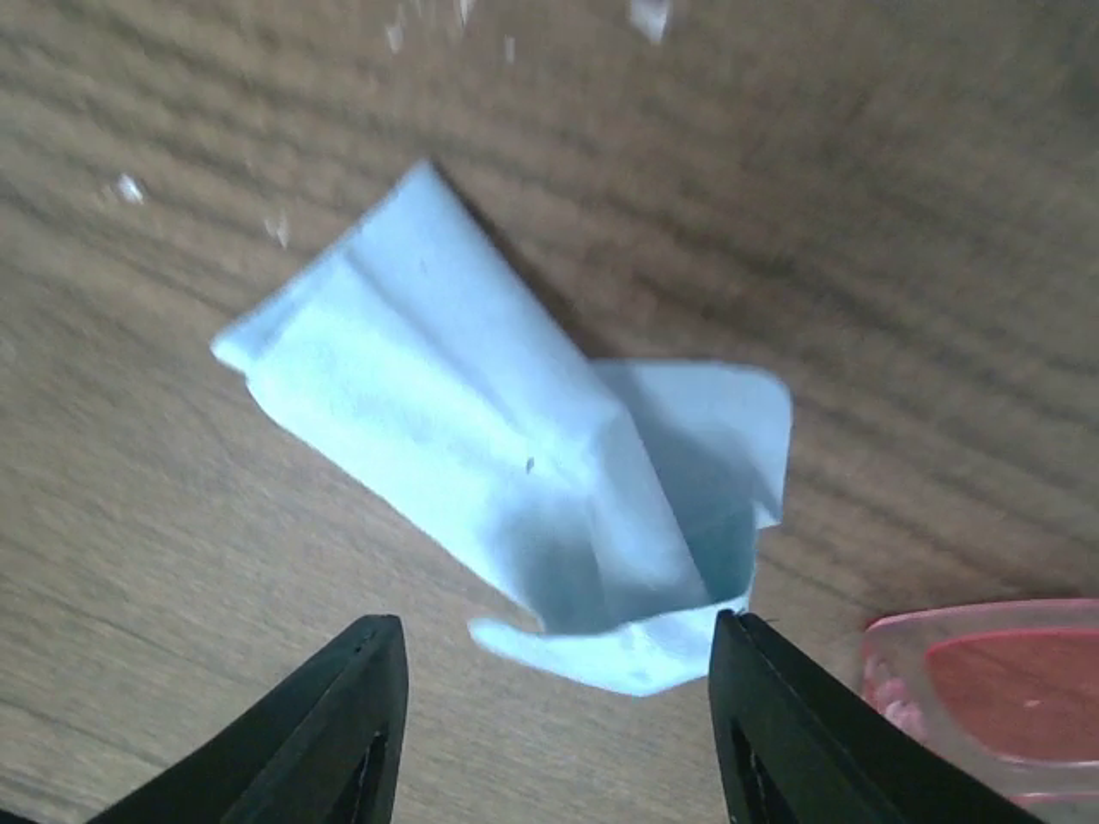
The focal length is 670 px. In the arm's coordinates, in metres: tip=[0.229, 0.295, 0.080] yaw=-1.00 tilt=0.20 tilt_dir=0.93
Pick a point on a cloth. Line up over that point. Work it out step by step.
Cloth: pixel (514, 466)
Spot straight below the gripper: (575, 495)
Offset right in the picture ≈ -0.014 m
Offset up in the picture ≈ 0.006 m
Picture right, in the arm's axes = (cos(yaw), sin(yaw)) = (cos(-1.00), sin(-1.00)) = (0.540, -0.841)
Picture up, in the arm's axes = (-sin(yaw), cos(yaw)) = (0.841, 0.540)
Move = offset right × picture right + offset up × picture up = -0.014 × (0.540, -0.841) + 0.006 × (0.841, 0.540) = (-0.003, 0.015) m
Goal = tip + move = (0.229, 0.295) + (-0.003, 0.015) = (0.226, 0.310) m
Distance to move = √((-0.003)² + 0.015²) = 0.015 m
Lined up before the move (within 0.02 m)? 0.015 < 0.02, so yes
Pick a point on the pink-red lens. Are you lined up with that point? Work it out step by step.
Pink-red lens: pixel (979, 689)
Spot straight below the gripper: (575, 495)
Offset right in the picture ≈ 0.102 m
Offset up in the picture ≈ -0.052 m
Picture right, in the arm's axes = (cos(yaw), sin(yaw)) = (cos(-1.00), sin(-1.00)) = (0.540, -0.841)
Picture up, in the arm's axes = (-sin(yaw), cos(yaw)) = (0.841, 0.540)
Move = offset right × picture right + offset up × picture up = 0.102 × (0.540, -0.841) + (-0.052) × (0.841, 0.540) = (0.011, -0.114) m
Goal = tip + move = (0.229, 0.295) + (0.011, -0.114) = (0.240, 0.181) m
Distance to move = √(0.011² + (-0.114)²) = 0.115 m
Lined up (within 0.02 m)? 0.115 ≥ 0.02, so no
